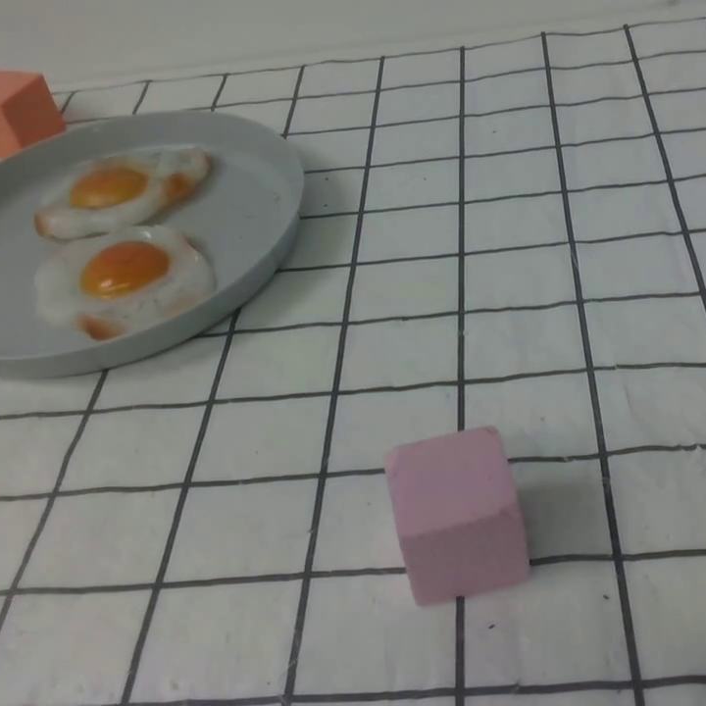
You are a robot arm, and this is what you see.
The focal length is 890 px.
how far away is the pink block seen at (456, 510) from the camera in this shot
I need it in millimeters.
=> 243
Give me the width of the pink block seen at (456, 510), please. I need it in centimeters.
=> 3.4
